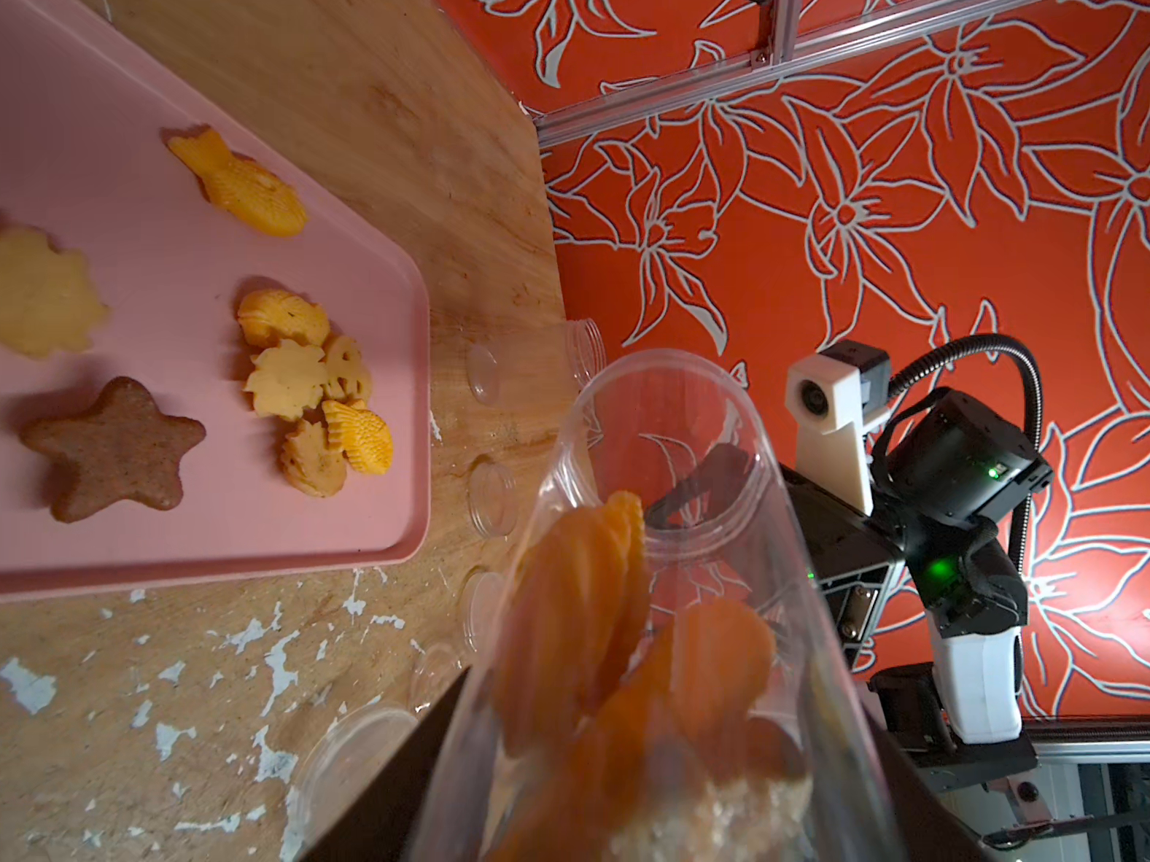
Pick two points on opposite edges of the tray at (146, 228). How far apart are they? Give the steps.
Physical span ~ 22.5 cm
Edges: (180, 80), (180, 581)
Span in the image = 581 - 80 = 501 px
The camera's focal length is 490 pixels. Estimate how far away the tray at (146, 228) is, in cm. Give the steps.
Distance = focal length * physical span / span in the image = 490 * 22.5 / 501 = 22.0 cm
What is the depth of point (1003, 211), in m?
0.716
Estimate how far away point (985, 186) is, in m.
0.719
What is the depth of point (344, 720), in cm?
28.5
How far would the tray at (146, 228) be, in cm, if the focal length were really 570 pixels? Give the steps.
Distance = focal length * physical span / span in the image = 570 * 22.5 / 501 = 25.6 cm
